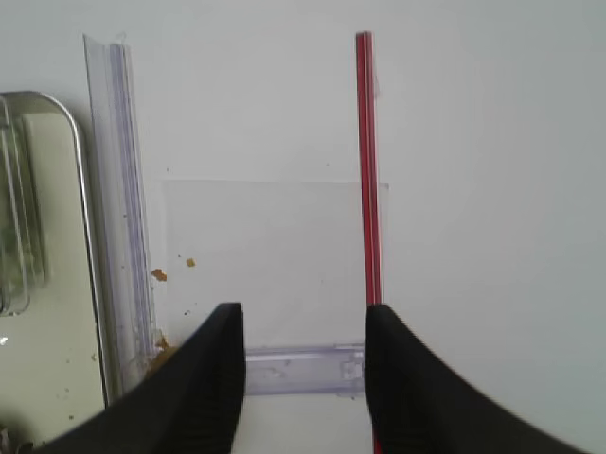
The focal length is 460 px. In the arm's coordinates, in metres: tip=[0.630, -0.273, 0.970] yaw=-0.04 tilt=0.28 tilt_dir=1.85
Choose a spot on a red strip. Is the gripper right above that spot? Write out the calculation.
Red strip: at (365, 59)
Where the gripper would land: (329, 227)
Error right in the image ~ 0.022 m
Error up in the image ~ 0.113 m
Image right, in the arm's axes = (cos(yaw), sin(yaw)) = (cos(-0.04), sin(-0.04)) = (0.999, -0.040)
Image up, in the arm's axes = (-sin(yaw), cos(yaw)) = (0.040, 0.999)
Move = error right * image right + error up * image up = 0.022 * (0.999, -0.040) + 0.113 * (0.040, 0.999) = (0.026, 0.112) m
New position = tip + move = (0.630, -0.273) + (0.026, 0.112) = (0.656, -0.161) m
Distance to move = sqrt(0.026**2 + 0.112**2) = 0.115 m
Lined up (within 0.02 m)? 0.115 >= 0.02, so no
